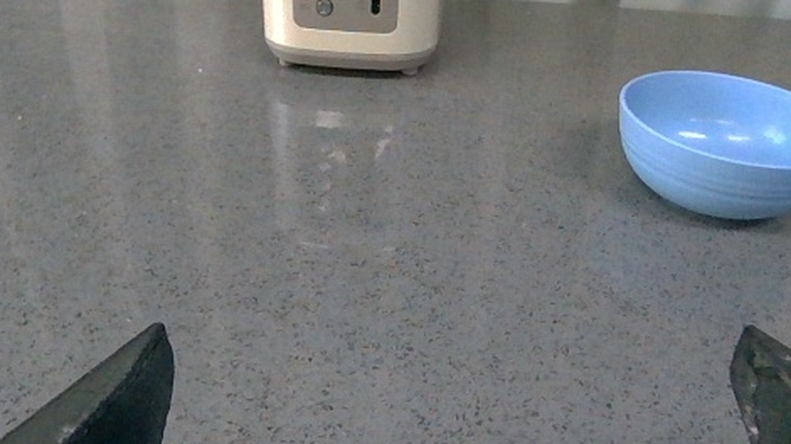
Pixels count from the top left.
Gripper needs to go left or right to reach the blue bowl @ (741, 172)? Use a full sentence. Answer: To grasp the blue bowl @ (741, 172), the jaws have to slide right.
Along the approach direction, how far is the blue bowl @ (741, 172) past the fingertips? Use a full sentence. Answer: For the fingertips to be even with the blue bowl @ (741, 172), the arm must advance 23.4 centimetres.
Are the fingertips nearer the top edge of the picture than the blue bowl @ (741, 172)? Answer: No.
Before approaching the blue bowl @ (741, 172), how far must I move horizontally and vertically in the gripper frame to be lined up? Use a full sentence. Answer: To line the gripper up with the blue bowl @ (741, 172) in its own frame, it should move 17.8 centimetres to the right and 8.9 centimetres down.
